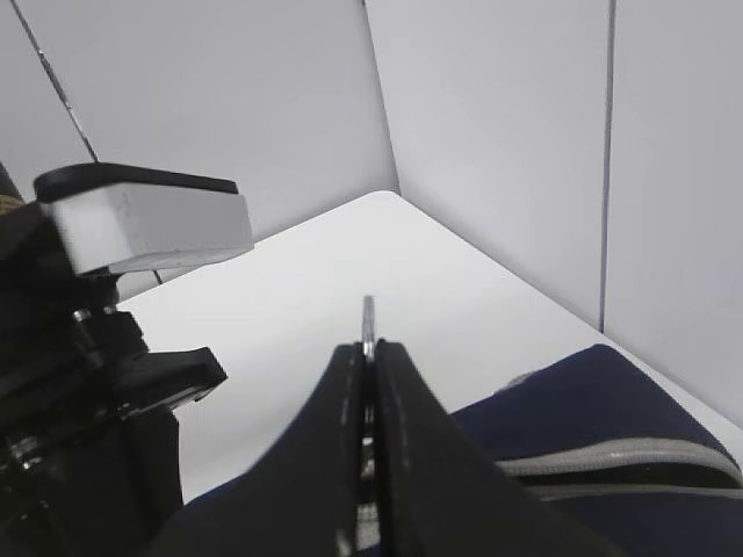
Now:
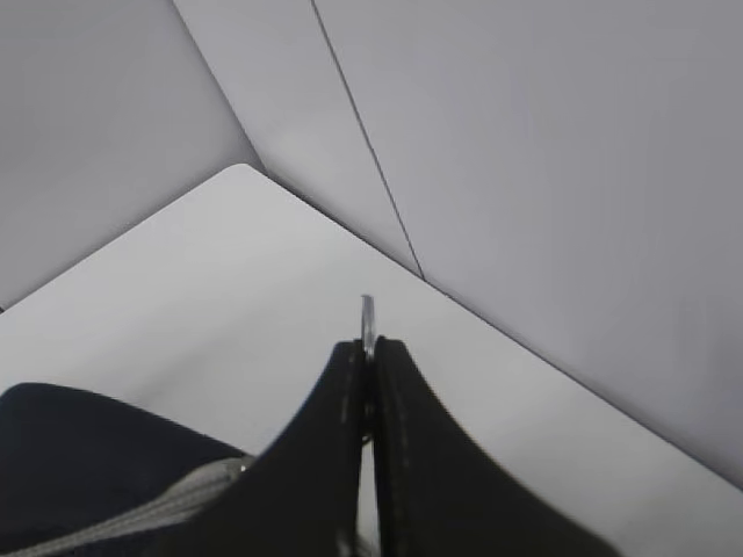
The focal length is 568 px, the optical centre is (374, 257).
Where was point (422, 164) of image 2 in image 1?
[663, 238]
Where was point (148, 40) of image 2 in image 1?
[337, 72]
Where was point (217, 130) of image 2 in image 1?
[367, 158]
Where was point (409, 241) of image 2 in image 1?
[594, 295]
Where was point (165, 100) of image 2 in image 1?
[335, 125]
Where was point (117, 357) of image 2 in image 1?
[295, 346]
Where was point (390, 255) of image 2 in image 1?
[557, 302]
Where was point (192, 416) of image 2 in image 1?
hidden
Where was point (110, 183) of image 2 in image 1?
[273, 189]
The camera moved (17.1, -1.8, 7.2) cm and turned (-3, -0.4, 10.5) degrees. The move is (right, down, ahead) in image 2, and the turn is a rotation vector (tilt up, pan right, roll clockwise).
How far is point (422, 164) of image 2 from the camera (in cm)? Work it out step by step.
In image 1: (663, 238)
Lens distortion: small
Corrected for the turn = (663, 238) rotated by (3, 0.4, -10.5) degrees = (658, 155)
Parallax in x = 658 - 422 = 236 px
Pixels from centre = 658 - 374 = 284 px
Depth = (focal length × move right - pixels from centre × move ahead) / parallax = (568 × 17.1 - 284 × 7.2) / 236 = (9712.8 - 2044.8) / 236 = 7668 / 236 = 32.5 cm
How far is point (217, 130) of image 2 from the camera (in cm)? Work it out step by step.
In image 1: (367, 158)
Lens distortion: small
Corrected for the turn = (367, 158) rotated by (3, 0.4, -10.5) degrees = (350, 130)
Parallax in x = 350 - 217 = 133 px
Pixels from centre = 350 - 374 = -24 px
Depth = (focal length × move right - pixels from centre × move ahead) / parallax = (568 × 17.1 - (-24) × 7.2) / 133 = (9712.8 - (-172.8)) / 133 = 9885.6 / 133 = 74.3 cm
